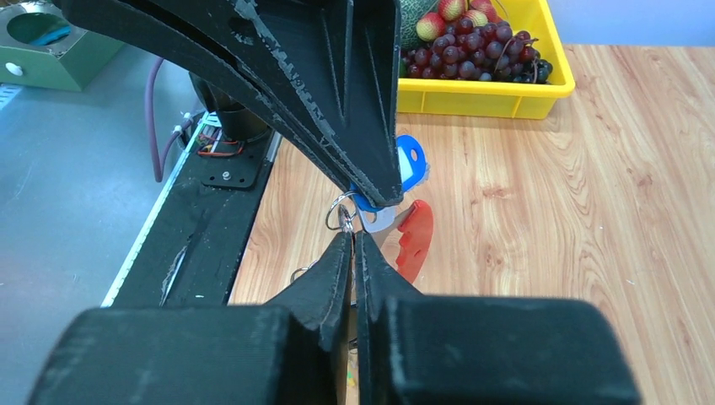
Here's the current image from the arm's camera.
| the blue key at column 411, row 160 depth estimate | 16.0 centimetres |
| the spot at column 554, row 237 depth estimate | 39.8 centimetres |
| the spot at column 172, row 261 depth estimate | 40.1 centimetres |
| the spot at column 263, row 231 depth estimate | 42.3 centimetres |
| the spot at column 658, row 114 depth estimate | 49.5 centimetres |
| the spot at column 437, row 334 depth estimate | 3.2 centimetres |
